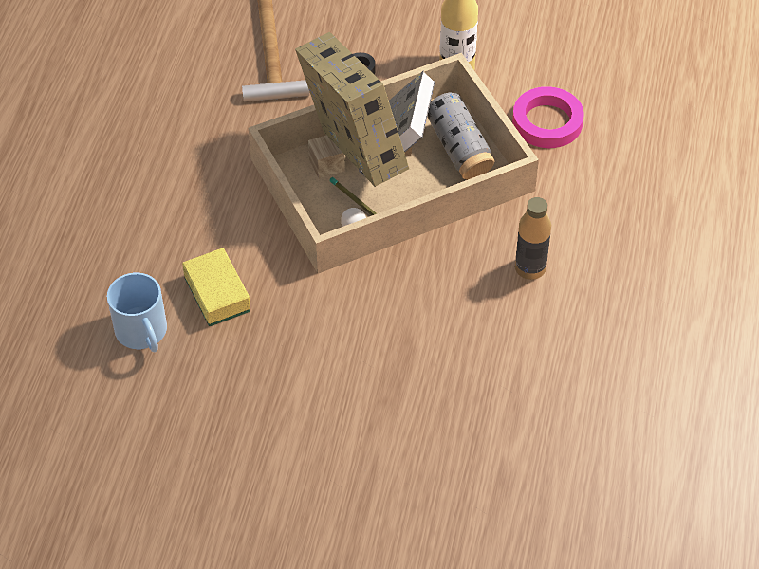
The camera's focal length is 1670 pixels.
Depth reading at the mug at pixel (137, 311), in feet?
8.2
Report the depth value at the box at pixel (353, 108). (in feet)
8.0
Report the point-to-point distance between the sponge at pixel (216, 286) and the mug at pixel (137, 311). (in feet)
0.4
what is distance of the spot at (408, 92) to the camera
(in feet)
8.6
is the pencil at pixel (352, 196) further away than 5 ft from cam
Yes.
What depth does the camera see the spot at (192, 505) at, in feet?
7.6
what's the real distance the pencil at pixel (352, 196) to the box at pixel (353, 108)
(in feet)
0.7
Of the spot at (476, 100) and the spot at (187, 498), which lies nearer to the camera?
spot at (187, 498)
